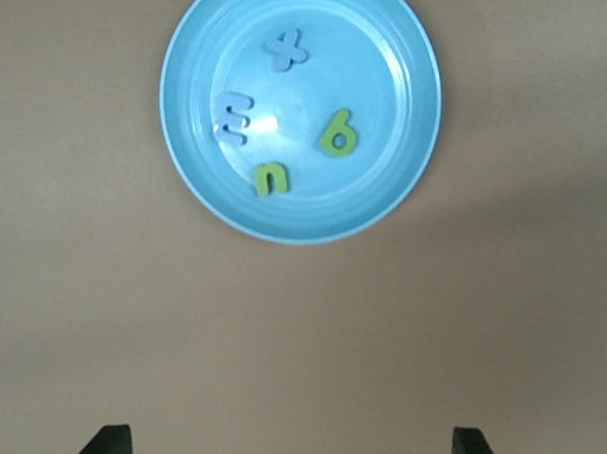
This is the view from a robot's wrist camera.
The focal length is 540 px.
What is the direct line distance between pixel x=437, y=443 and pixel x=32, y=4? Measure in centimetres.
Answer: 47.4
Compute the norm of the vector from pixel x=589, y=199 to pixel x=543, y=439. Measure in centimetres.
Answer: 20.9
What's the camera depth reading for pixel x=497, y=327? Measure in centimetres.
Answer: 43.3
